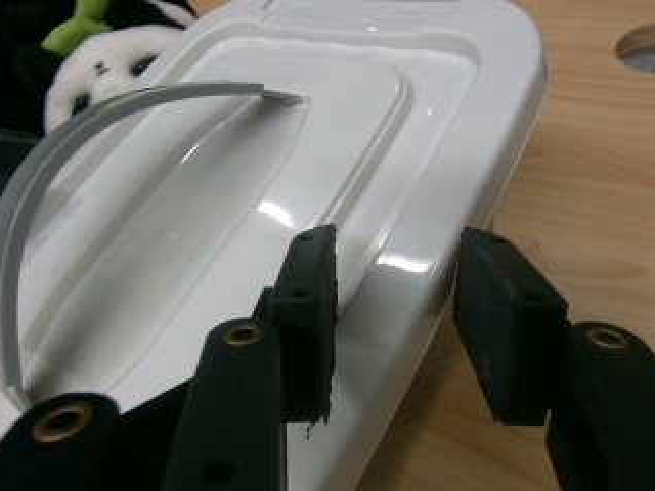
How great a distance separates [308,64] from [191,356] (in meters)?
0.13

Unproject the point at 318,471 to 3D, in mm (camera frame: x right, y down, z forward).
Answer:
(-2, 44, 87)

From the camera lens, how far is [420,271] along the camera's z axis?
4.11 inches

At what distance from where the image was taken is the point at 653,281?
202 millimetres

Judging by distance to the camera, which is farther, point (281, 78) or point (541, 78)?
point (281, 78)

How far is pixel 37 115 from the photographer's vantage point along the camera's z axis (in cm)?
47.5

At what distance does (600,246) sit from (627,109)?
0.10 meters

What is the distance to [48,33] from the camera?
39.0 cm

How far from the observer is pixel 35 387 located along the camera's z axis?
155mm

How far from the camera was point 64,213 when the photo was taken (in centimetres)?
18.8

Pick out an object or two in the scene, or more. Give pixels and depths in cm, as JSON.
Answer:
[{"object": "box", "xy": [432, 93], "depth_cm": 16.5}]

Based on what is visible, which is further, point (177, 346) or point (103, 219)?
point (103, 219)

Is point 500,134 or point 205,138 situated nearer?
point 500,134

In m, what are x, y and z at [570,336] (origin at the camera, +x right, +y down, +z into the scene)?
(0.038, 0.014, 0.068)

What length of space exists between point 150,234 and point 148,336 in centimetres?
4.6

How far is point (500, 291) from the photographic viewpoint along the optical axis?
0.08 metres

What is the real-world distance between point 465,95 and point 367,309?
8.7 centimetres

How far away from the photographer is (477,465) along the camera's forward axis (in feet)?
0.63
